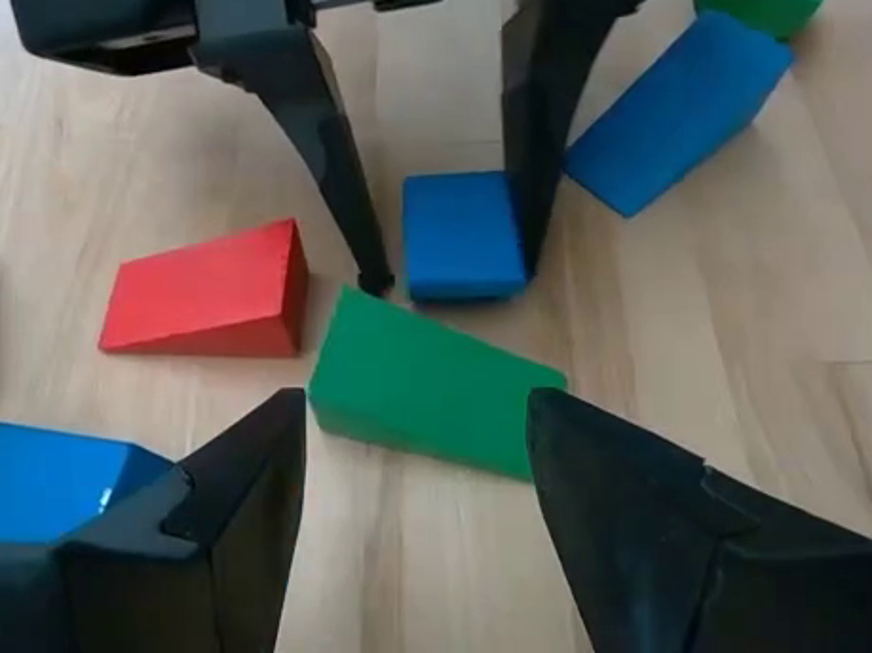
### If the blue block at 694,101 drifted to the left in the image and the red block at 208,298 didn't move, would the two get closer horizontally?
Yes

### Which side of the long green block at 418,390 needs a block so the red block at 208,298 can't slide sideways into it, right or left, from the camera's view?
Left

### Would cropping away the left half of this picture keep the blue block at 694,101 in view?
Yes

